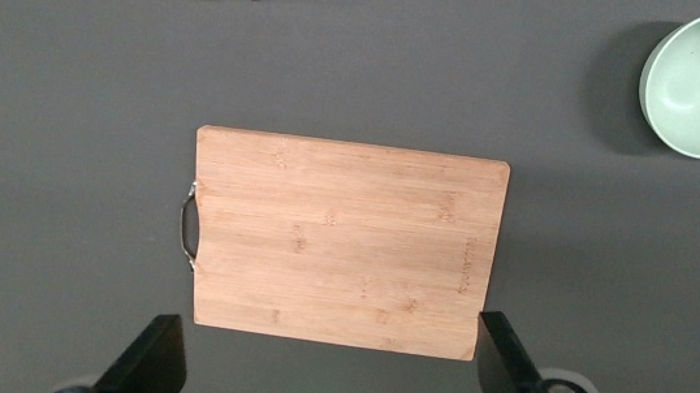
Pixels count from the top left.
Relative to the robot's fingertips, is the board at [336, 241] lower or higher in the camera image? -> higher
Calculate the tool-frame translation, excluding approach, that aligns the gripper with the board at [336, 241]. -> 2.1cm left / 6.6cm down
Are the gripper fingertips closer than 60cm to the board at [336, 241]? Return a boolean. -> true
